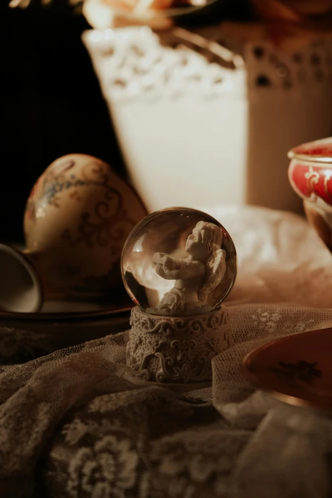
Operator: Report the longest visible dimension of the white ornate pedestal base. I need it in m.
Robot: That's around 0.041 m.
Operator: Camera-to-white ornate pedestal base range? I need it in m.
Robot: That's 0.371 m.
